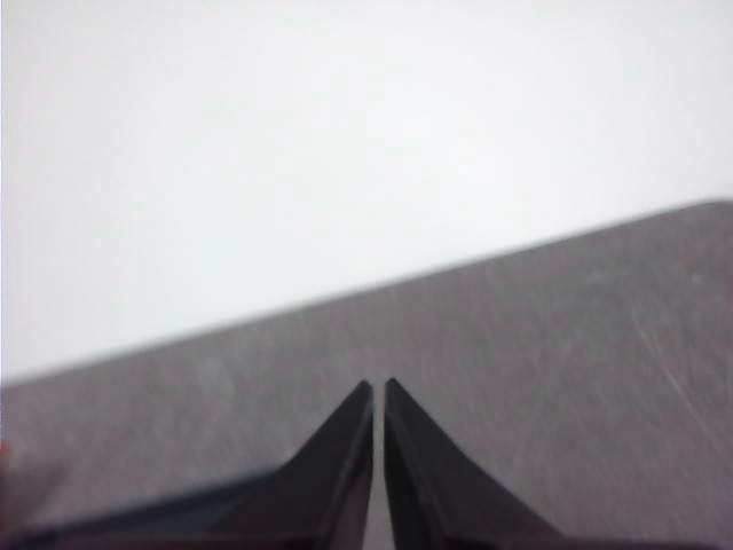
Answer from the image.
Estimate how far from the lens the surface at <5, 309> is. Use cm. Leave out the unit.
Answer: 74.1
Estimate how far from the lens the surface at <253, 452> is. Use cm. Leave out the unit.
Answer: 47.5
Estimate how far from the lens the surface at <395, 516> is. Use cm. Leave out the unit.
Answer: 10.5
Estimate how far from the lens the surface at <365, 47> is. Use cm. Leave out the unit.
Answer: 65.6
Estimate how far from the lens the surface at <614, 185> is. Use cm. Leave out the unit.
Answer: 73.5
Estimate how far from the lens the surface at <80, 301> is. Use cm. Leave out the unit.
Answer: 74.7
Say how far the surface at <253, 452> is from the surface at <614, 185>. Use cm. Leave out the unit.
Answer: 59.5
